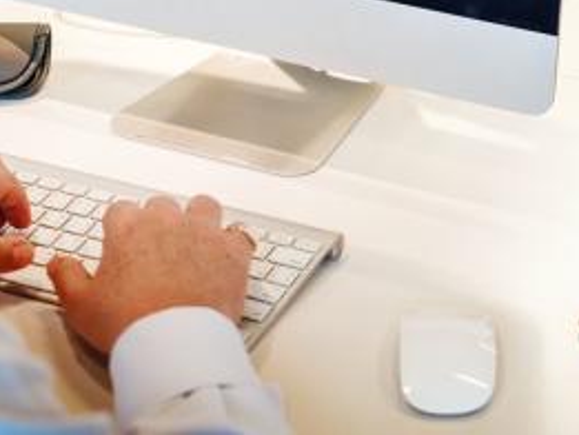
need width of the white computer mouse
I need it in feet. About 0.2 feet.
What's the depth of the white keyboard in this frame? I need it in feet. About 6.2 feet.
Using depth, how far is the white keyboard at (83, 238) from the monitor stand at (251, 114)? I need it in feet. About 0.8 feet.
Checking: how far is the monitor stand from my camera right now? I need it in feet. About 6.8 feet.
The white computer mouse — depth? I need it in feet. About 5.8 feet.
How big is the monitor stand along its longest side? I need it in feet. About 0.6 feet.
